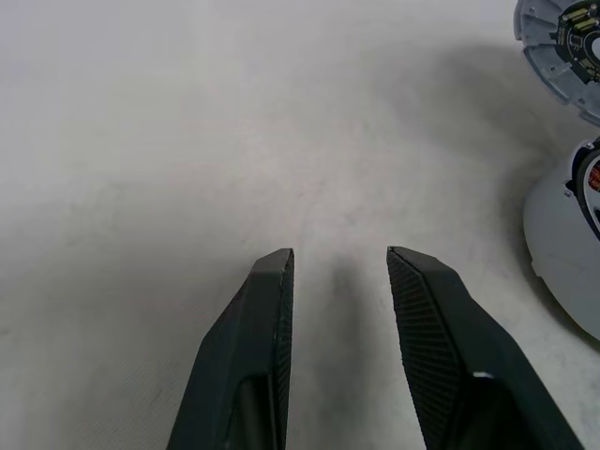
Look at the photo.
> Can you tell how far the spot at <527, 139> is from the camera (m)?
About 0.175 m.
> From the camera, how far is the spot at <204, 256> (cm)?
About 12.1 cm.
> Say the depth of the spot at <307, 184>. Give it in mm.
About 143 mm.
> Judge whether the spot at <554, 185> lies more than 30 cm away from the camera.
No.
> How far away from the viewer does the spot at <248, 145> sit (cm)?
About 15.0 cm.
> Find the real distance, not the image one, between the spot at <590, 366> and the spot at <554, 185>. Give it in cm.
About 6.0 cm.
